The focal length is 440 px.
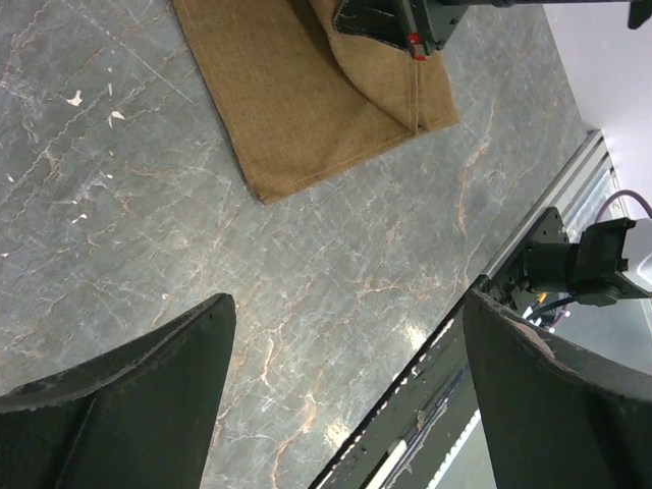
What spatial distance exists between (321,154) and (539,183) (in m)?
0.360

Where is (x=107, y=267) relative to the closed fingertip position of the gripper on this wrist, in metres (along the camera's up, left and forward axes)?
(0.004, 0.153, 0.154)

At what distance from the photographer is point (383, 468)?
0.431m

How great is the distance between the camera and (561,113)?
631 mm

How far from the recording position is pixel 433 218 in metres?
0.477

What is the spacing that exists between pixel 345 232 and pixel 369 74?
145 millimetres

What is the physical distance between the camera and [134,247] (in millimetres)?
313

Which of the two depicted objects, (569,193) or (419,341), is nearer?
(419,341)

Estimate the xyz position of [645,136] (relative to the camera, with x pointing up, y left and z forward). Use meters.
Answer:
(0.171, -0.502, 0.658)

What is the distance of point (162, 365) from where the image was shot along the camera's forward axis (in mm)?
94

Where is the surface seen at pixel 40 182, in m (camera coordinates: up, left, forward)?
(0.038, 0.178, 0.283)

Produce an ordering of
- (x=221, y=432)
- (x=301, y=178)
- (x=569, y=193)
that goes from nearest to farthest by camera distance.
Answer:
(x=221, y=432), (x=301, y=178), (x=569, y=193)

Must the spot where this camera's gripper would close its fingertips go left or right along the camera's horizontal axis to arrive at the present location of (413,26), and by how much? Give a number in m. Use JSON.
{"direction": "right", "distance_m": 0.046}

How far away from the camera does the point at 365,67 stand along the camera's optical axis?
39.1 centimetres

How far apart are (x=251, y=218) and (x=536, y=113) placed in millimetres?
450

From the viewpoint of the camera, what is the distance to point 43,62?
0.936 ft

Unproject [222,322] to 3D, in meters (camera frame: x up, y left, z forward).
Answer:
(-0.024, 0.031, 0.135)

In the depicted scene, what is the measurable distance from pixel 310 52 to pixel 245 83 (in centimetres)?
7.4

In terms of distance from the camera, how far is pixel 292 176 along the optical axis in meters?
0.380

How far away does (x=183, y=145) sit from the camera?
331mm

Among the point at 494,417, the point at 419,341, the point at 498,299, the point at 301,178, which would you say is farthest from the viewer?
the point at 498,299

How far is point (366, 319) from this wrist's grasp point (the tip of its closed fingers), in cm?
28.1

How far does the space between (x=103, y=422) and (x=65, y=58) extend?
295mm

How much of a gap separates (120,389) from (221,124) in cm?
29.8

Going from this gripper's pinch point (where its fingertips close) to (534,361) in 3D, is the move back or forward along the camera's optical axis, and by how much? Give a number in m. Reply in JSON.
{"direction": "back", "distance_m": 0.062}

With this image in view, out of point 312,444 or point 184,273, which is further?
point 312,444

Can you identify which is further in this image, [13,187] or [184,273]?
[184,273]
